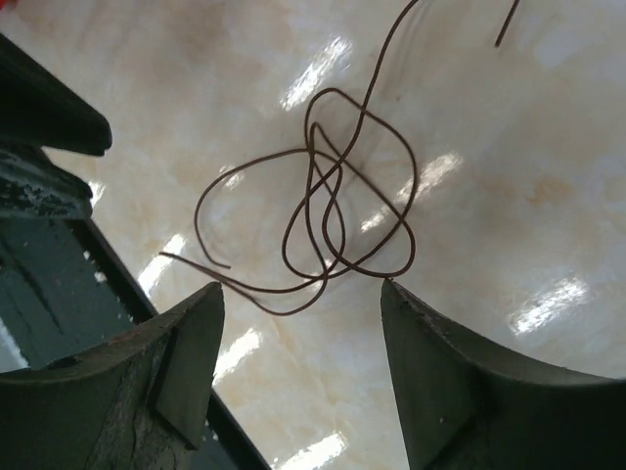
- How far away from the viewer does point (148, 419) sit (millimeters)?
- Close to 77 millimeters.
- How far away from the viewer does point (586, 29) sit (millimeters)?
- Close to 143 millimeters.
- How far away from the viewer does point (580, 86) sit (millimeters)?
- Close to 146 millimeters.
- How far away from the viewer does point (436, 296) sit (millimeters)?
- Close to 177 millimeters.
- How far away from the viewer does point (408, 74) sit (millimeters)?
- Close to 169 millimeters.
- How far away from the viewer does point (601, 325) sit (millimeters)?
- Close to 153 millimeters.
